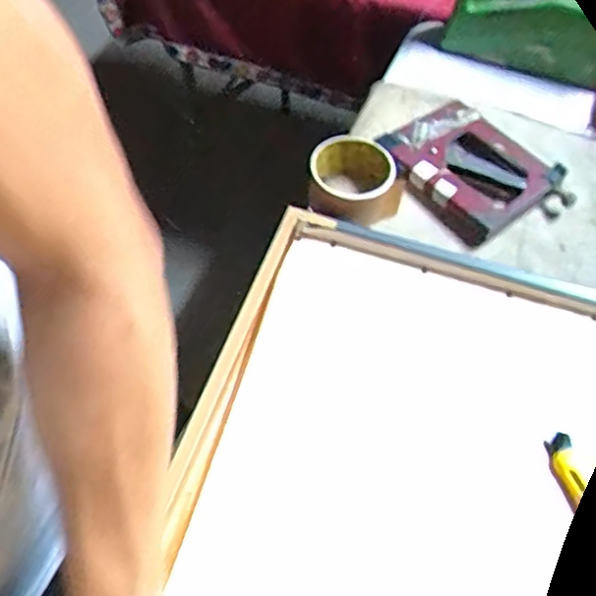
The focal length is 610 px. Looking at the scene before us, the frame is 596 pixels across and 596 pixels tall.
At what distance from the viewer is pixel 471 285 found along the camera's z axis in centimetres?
58.0

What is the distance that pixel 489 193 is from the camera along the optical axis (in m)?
0.632

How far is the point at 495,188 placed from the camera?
0.629 metres

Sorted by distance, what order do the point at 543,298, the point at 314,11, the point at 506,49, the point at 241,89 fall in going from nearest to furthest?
1. the point at 543,298
2. the point at 506,49
3. the point at 314,11
4. the point at 241,89

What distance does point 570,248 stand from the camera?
0.616m

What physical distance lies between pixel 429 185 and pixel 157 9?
0.614m

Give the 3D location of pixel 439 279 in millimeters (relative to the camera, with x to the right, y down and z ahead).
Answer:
(135, -17, 588)

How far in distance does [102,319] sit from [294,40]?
33.34 inches

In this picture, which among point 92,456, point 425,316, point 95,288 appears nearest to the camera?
point 95,288

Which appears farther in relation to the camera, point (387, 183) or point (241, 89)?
point (241, 89)

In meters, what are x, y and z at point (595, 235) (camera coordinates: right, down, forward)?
(0.301, -0.063, 0.621)

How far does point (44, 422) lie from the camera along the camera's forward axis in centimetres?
28.8

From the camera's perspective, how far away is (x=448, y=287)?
23.25 inches

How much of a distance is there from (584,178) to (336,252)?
27.7 centimetres

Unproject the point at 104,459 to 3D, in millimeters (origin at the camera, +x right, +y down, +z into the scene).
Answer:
(-90, 76, 287)

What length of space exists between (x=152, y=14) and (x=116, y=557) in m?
0.932

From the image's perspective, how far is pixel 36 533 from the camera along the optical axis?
1.314ft

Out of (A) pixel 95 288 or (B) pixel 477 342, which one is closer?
(A) pixel 95 288

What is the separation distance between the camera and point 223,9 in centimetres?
97.1

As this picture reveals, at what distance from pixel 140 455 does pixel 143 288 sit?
82 mm

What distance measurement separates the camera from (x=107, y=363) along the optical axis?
26.6cm

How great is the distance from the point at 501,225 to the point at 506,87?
0.824ft

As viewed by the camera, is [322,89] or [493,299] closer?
[493,299]
